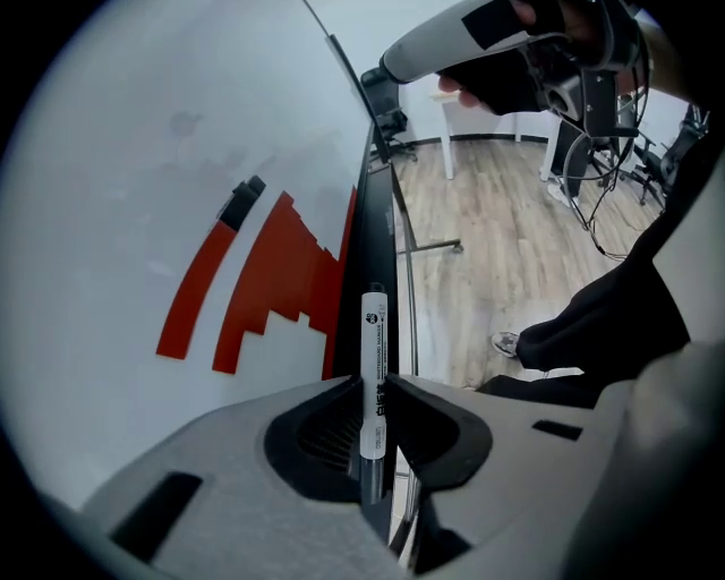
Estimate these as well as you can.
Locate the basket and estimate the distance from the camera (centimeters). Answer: This photo doesn't show any basket.
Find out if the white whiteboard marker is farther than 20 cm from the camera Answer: No.
